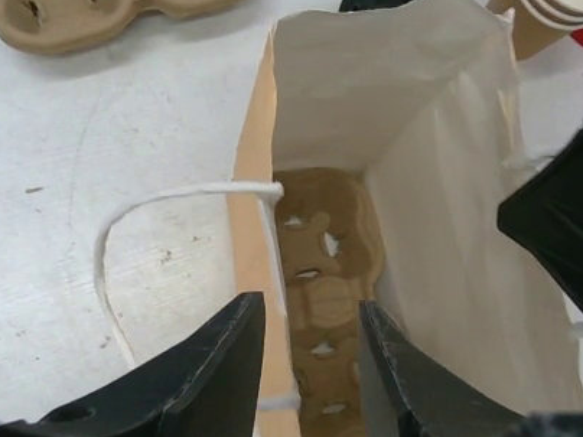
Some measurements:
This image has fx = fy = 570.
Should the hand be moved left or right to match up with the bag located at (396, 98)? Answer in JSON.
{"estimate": "right"}

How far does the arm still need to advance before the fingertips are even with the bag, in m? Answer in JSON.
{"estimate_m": 0.188}

